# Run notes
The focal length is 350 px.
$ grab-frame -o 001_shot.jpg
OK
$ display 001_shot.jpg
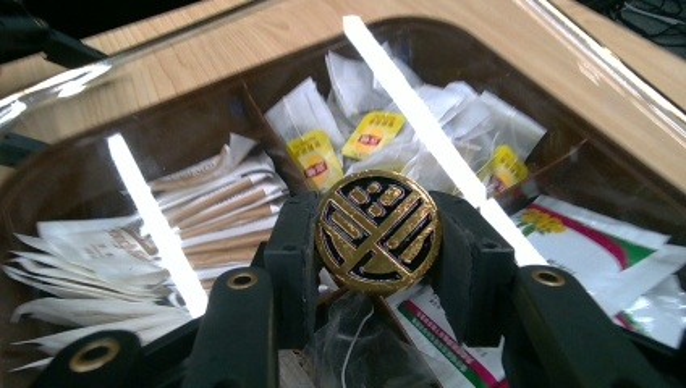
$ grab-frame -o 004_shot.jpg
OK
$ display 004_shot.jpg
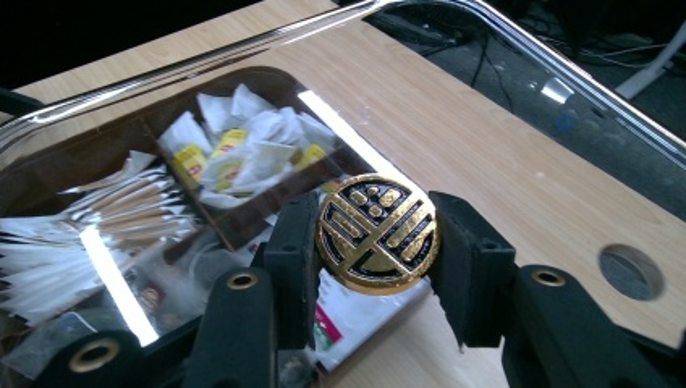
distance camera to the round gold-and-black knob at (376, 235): 9.0 centimeters
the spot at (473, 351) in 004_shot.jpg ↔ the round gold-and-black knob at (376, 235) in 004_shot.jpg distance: 20.4 centimeters
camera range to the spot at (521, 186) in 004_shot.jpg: 33.2 centimeters
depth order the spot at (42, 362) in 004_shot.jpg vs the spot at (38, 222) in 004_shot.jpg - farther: the spot at (38, 222) in 004_shot.jpg
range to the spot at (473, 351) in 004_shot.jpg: 24.6 centimeters
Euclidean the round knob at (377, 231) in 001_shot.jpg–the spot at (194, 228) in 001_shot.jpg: 10.5 centimeters
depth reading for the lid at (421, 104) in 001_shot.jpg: 18.5 centimeters
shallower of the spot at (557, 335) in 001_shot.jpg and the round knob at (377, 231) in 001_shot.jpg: the spot at (557, 335) in 001_shot.jpg
